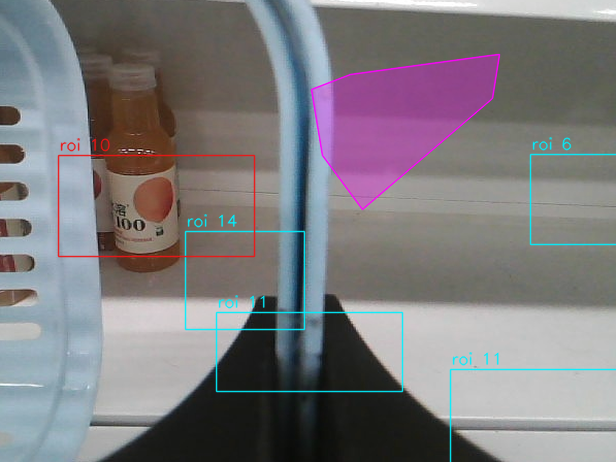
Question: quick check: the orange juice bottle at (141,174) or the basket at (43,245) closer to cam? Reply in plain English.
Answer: the basket

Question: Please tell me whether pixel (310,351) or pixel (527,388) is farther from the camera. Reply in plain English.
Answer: pixel (527,388)

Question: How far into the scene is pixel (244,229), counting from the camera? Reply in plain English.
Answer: About 24.4 in from the camera.

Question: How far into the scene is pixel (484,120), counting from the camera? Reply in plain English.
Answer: Maybe 24.3 in.

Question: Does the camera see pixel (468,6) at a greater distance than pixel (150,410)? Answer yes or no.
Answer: No.

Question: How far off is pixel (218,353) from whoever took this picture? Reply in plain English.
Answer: Looks like 16.9 in.

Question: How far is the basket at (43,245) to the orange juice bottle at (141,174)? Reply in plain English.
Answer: Somewhere around 9.9 in.

